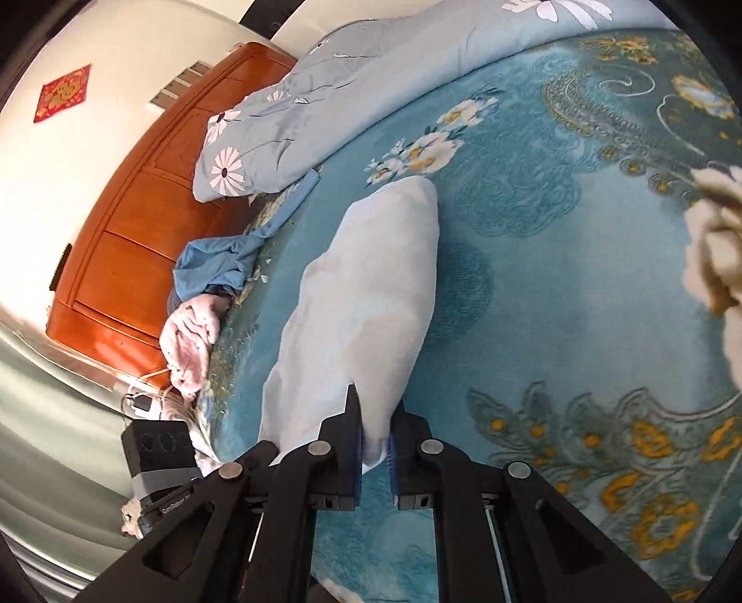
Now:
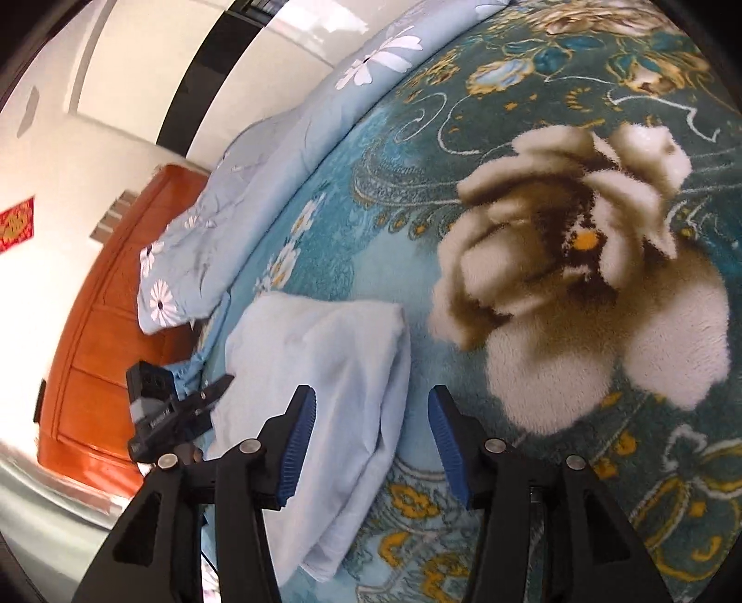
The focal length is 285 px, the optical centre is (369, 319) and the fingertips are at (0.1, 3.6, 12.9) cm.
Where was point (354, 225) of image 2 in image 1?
[565, 144]
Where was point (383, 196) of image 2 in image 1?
[603, 133]
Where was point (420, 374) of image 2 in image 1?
[676, 320]
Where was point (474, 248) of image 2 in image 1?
[715, 234]
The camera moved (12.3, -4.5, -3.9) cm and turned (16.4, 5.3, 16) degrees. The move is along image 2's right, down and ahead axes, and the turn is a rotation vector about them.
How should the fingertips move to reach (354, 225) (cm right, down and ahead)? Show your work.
Match in image 1: (565, 144)
Lens distortion: too large to triangulate
Depth by eye ≈ 25.6 cm
Right of the camera ≈ -1.5 cm
Down from the camera ≈ -8.7 cm
From the fingertips = (right, down, depth) - fingertips = (-1.5, -8.7, 25.6) - (0.1, 3.6, 12.9) = (-1.6, -12.3, 12.7) cm
Between the fingers? no
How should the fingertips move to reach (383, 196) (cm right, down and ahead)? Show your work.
Match in image 1: (603, 133)
Lens distortion: too large to triangulate
Depth by eye ≈ 23.3 cm
Right of the camera ≈ 1.2 cm
Down from the camera ≈ -10.7 cm
From the fingertips = (right, down, depth) - fingertips = (1.2, -10.7, 23.3) - (0.1, 3.6, 12.9) = (1.1, -14.3, 10.4) cm
Between the fingers? no
